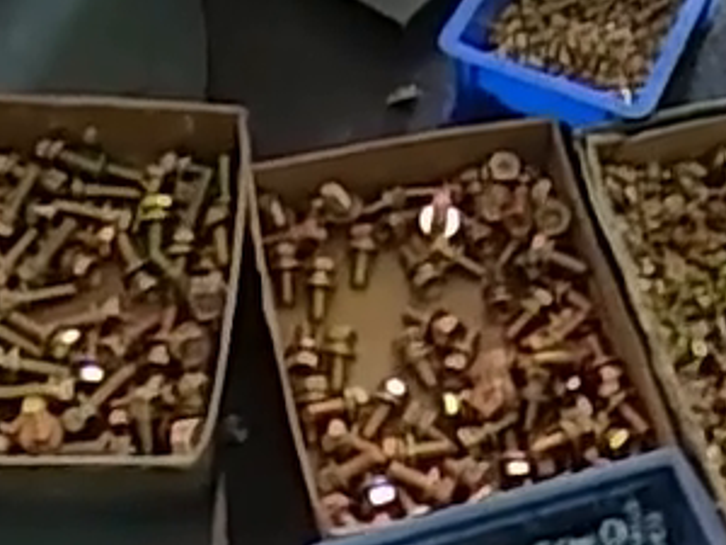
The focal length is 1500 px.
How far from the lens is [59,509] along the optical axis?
576mm

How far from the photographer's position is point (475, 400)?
589 millimetres

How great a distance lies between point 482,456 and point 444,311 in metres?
0.068

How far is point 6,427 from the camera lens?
586 mm

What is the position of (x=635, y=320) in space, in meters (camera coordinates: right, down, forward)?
(0.105, 0.019, 0.571)

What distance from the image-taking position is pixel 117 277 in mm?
630

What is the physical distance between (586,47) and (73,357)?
0.262 metres

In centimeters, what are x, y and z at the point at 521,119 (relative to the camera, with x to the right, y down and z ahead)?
(6.8, -6.5, 64.0)

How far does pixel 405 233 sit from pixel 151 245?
4.13 inches

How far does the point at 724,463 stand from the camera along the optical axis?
57.6 centimetres

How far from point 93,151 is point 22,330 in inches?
3.40

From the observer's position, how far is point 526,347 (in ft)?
1.977

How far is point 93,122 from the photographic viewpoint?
64.9 centimetres

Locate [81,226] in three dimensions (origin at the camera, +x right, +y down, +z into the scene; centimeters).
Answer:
(-11.5, -2.0, 64.2)

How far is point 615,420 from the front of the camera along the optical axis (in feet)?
1.880

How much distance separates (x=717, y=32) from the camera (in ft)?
2.351

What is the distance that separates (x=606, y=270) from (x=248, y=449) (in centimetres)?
16.0
